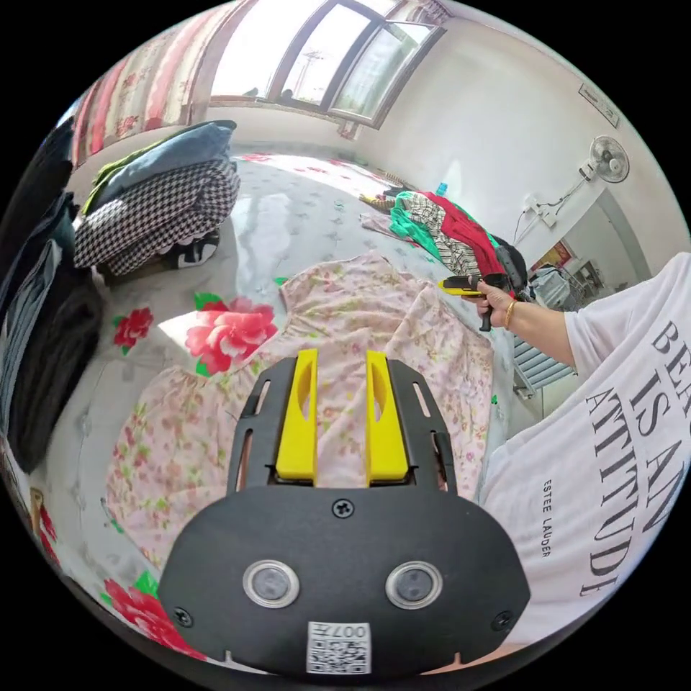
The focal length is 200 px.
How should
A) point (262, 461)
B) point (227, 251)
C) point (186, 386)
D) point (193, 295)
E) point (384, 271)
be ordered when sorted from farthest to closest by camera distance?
1. point (384, 271)
2. point (227, 251)
3. point (193, 295)
4. point (186, 386)
5. point (262, 461)

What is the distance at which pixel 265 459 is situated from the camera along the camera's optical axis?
0.06m

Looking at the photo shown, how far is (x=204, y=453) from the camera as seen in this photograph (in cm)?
18.9

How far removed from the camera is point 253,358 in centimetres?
26.3

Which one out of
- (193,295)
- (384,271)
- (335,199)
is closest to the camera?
(193,295)

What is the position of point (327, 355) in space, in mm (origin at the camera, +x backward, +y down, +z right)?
(-303, 5, -29)

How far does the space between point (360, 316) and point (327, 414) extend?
0.18 meters

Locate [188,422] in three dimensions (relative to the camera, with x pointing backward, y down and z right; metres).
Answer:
(-0.197, 0.086, -0.198)

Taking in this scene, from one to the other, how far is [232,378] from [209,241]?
0.27 meters

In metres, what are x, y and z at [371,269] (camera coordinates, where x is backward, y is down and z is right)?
(-0.469, -0.202, 0.057)

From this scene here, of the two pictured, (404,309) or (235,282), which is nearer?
(235,282)

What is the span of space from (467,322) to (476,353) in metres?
0.12

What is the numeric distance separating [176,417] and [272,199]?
671mm

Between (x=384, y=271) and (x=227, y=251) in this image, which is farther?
(x=384, y=271)

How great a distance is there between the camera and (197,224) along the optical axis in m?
0.24

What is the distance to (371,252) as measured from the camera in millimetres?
524

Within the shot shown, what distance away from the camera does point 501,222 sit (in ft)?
3.92

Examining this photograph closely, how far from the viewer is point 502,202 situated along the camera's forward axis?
3.582ft

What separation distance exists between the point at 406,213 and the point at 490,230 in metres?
1.24

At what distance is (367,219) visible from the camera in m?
0.61

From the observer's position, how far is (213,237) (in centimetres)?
29.8

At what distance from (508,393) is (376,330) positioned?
16.66 inches

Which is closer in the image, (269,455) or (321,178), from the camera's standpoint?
(269,455)
